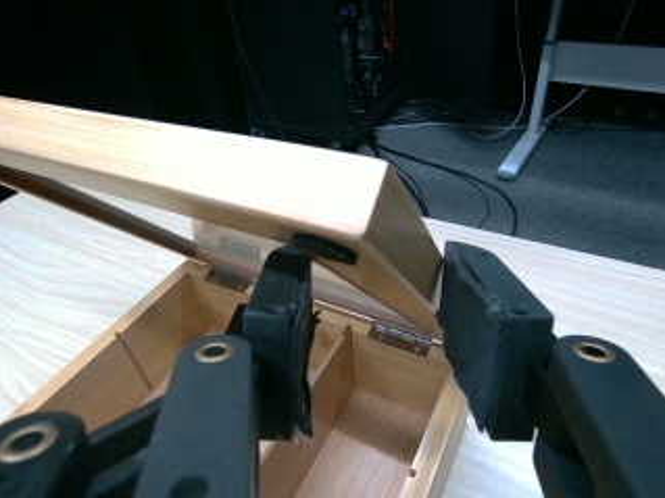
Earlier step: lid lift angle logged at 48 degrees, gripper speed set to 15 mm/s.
**Looking at this photo, what's the depth of the box at [136, 311]? Answer in metres. Return JSON.**
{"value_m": 0.32}

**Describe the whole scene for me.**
A black two-finger gripper is at the raised lid of a compartmented box on a pale wood-grain table. The compartments that can be seen look empty. Behind the table there's a dark floor with loose cables, a grey metal stand leg and some dark equipment.

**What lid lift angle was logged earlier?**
The logged lid lift angle was 48 degrees.

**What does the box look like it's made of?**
Light-coloured wood

**How far would I have to move to get from the point at [67, 315] to the box at [136, 311] in a straight line? Answer in metres. Return JSON.**
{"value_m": 0.16}

**The lid at [157, 167] — depth? Answer in metres. Return JSON.**
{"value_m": 0.09}

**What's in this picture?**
A hinged box with its lid partly raised sits on a light table, with the black gripper fingers at the lid's edge.

**What's the range from the camera to the point at [553, 136]? Answer in metres. Return JSON.**
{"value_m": 1.95}

